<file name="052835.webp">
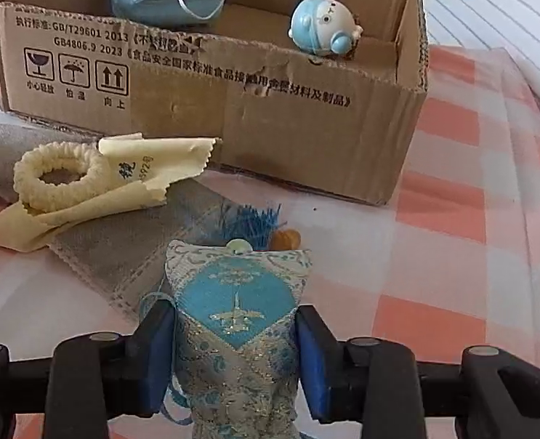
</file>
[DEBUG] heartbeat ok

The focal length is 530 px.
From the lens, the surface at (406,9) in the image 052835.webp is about 44.7 cm away.
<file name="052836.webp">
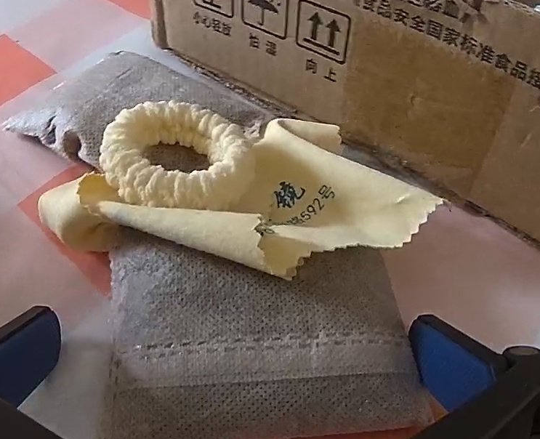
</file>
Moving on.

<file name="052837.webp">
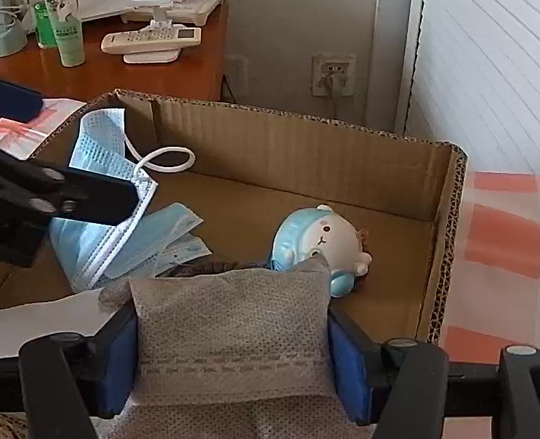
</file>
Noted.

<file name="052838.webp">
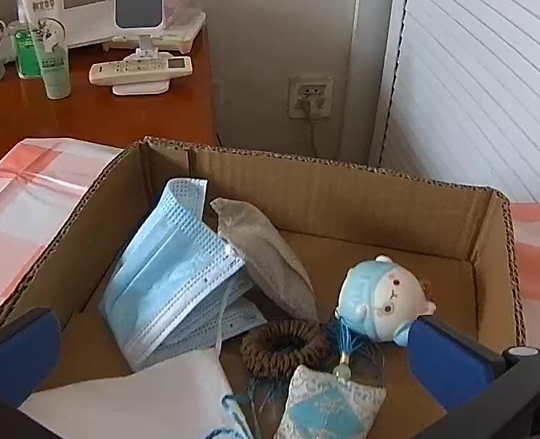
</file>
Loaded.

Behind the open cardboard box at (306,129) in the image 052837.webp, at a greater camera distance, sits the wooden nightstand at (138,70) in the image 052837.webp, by 32.5 cm.
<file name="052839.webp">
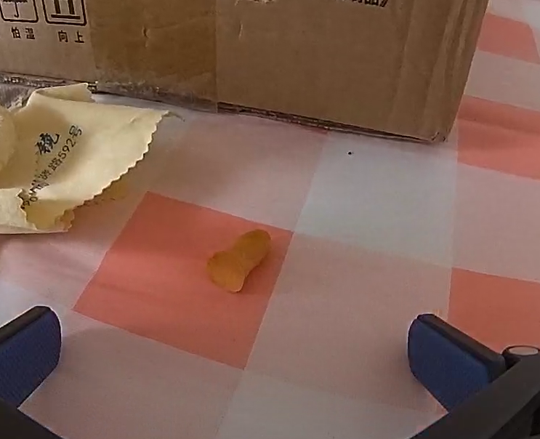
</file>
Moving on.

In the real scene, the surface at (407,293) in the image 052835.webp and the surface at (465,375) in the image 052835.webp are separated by 17.6 cm, point to point.
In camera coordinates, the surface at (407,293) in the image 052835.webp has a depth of 25.9 cm.
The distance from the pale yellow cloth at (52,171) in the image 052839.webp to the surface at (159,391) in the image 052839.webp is 9.2 cm.
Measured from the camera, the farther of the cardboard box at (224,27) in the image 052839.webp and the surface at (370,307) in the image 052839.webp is the cardboard box at (224,27) in the image 052839.webp.
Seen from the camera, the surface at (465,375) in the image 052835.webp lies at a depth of 8.7 cm.
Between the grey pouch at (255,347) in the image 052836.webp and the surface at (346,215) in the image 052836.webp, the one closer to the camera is the grey pouch at (255,347) in the image 052836.webp.
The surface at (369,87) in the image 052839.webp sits 20.2 cm from the camera.
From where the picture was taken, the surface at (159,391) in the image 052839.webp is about 14.2 cm away.
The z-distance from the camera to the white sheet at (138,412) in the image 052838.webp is 24.8 cm.
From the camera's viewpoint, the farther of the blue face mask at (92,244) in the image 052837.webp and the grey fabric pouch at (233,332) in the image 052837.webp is the blue face mask.
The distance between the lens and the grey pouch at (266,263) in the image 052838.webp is 29.4 cm.
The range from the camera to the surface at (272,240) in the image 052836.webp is 13.3 cm.
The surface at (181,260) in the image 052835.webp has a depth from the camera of 13.7 cm.
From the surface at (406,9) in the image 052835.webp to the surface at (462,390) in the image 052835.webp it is 43.0 cm.
